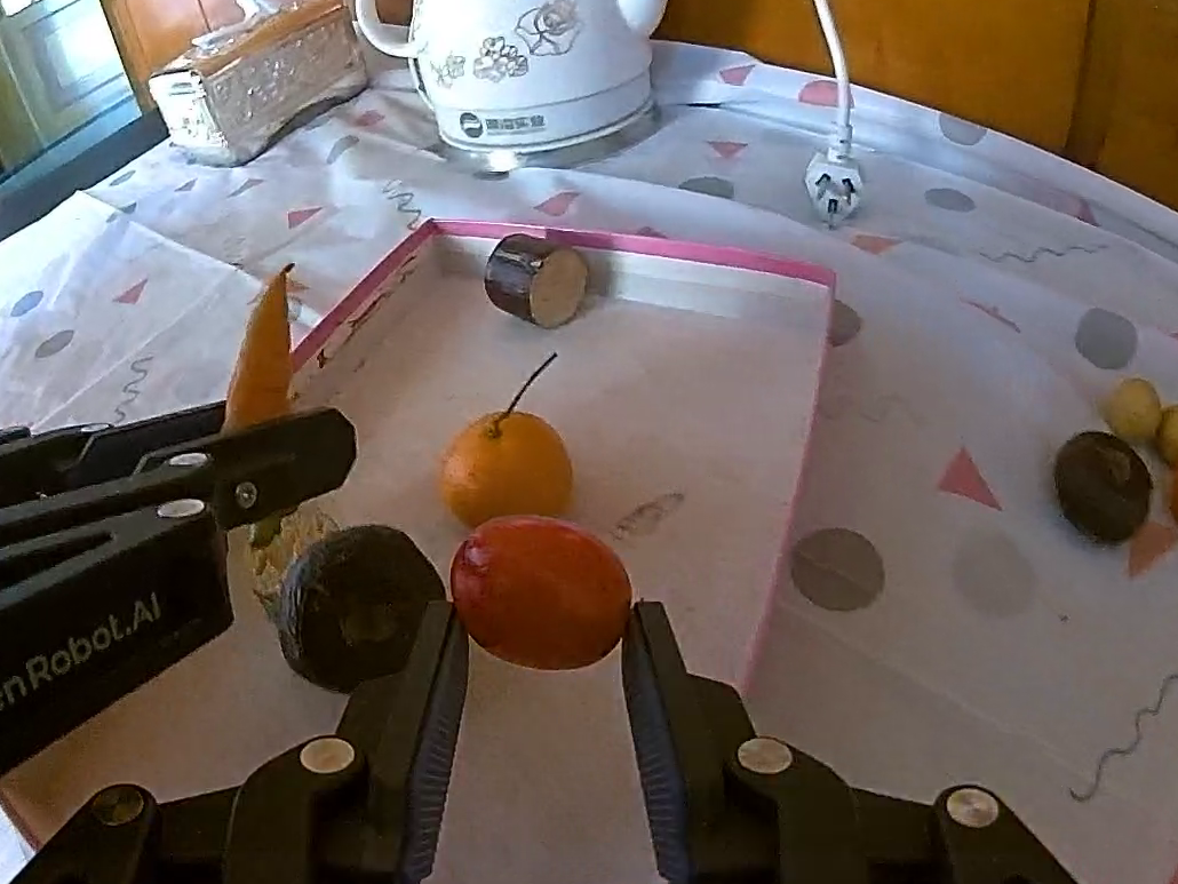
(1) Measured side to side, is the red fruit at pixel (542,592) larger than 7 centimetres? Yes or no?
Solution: No.
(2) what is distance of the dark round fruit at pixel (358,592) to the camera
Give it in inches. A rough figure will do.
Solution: Maybe 7 inches.
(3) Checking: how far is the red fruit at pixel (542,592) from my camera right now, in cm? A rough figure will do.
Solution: The red fruit at pixel (542,592) sits about 11 centimetres away.
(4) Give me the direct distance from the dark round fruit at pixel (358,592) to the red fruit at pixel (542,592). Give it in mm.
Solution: Roughly 85 millimetres in a straight line.
